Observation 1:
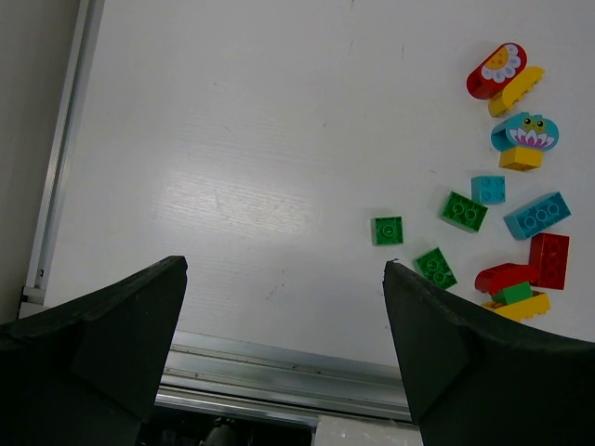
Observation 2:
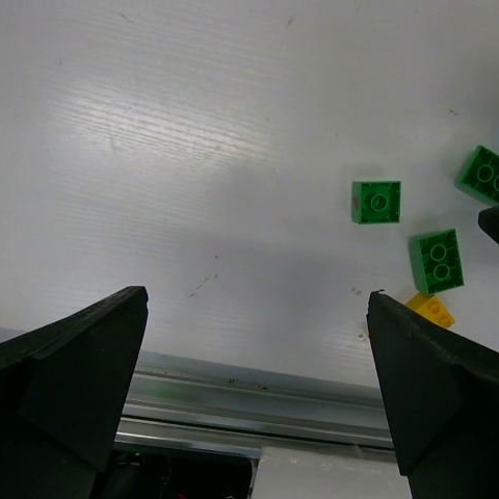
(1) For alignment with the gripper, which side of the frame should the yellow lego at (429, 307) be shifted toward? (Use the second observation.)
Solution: left
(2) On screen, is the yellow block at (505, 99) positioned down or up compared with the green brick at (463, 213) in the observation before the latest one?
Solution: up
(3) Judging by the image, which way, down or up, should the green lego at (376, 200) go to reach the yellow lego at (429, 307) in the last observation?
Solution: down
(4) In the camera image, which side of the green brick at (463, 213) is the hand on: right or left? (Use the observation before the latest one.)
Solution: left
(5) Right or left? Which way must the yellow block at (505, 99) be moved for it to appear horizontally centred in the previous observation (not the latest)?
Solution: left
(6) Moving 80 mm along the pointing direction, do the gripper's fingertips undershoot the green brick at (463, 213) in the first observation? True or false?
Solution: true
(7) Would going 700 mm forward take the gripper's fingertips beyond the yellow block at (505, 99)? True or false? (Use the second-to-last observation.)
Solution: true
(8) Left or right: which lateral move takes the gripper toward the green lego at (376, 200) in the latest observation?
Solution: right
